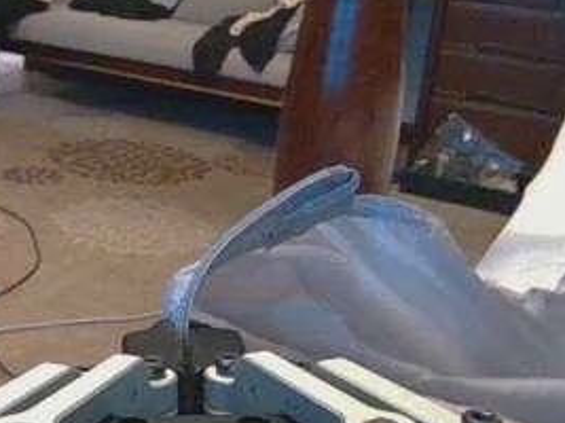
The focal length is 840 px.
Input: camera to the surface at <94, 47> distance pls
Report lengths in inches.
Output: 132.4
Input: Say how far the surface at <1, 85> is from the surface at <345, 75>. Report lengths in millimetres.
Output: 3489
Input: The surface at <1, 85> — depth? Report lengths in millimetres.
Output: 3832
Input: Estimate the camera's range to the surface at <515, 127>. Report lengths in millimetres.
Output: 3145
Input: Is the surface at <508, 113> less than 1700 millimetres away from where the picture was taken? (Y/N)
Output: N
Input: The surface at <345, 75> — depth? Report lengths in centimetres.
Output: 67.0
